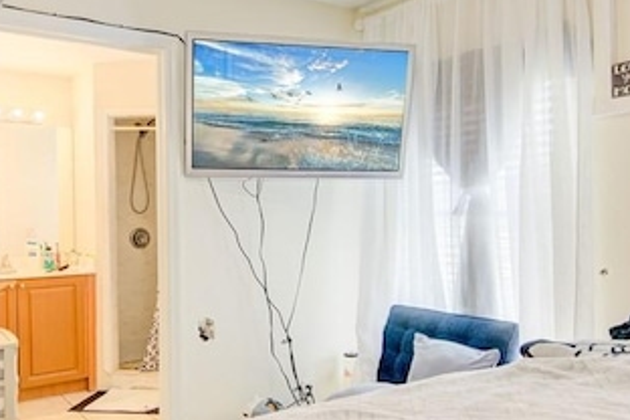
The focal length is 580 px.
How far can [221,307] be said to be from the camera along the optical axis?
2919mm

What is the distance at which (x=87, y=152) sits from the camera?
4453 millimetres

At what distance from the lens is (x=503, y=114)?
2.59m

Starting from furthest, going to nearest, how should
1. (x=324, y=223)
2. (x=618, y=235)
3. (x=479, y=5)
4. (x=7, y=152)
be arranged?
(x=7, y=152) → (x=324, y=223) → (x=479, y=5) → (x=618, y=235)

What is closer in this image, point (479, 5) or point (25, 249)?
point (479, 5)

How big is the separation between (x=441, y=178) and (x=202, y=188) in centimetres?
118

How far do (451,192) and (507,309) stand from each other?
2.02 feet

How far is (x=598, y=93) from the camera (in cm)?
231

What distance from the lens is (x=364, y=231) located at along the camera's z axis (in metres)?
3.23

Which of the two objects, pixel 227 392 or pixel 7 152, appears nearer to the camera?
pixel 227 392

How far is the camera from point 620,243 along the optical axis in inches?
89.4

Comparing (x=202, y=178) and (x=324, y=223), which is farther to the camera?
(x=324, y=223)

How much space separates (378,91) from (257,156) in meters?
0.65

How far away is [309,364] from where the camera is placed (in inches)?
128

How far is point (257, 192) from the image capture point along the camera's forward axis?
3.05 metres

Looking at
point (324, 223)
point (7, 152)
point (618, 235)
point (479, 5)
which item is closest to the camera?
point (618, 235)

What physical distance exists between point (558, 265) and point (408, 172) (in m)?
0.93

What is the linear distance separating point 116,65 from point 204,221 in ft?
6.87

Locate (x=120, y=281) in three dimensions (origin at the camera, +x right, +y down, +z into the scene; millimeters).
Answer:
(-1551, 571, 4493)

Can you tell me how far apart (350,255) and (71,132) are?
2677 millimetres

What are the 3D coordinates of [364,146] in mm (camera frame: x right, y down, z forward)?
(230, -303, 2821)

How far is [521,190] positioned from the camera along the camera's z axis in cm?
248

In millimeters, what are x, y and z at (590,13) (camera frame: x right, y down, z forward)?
(1072, -768, 2350)
